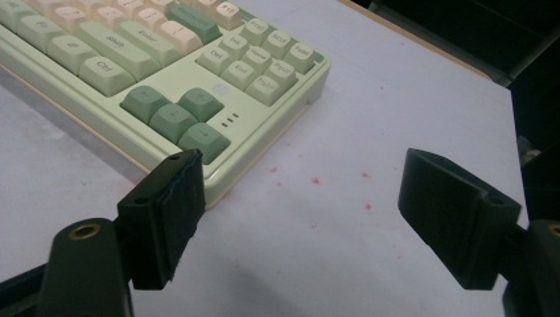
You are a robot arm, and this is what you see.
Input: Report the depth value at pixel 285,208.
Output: 163 mm
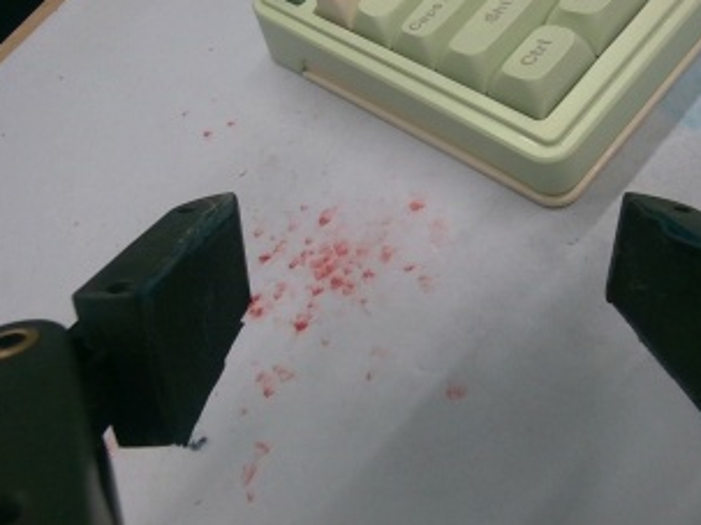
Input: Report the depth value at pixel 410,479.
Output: 119 mm
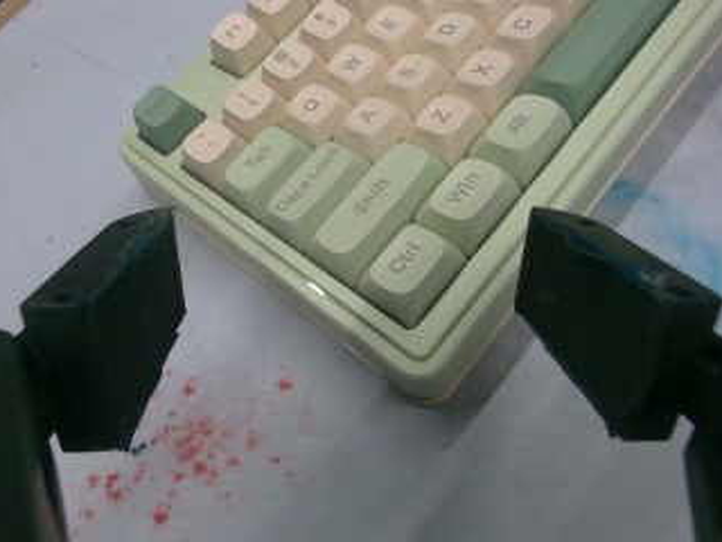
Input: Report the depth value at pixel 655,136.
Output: 149 mm
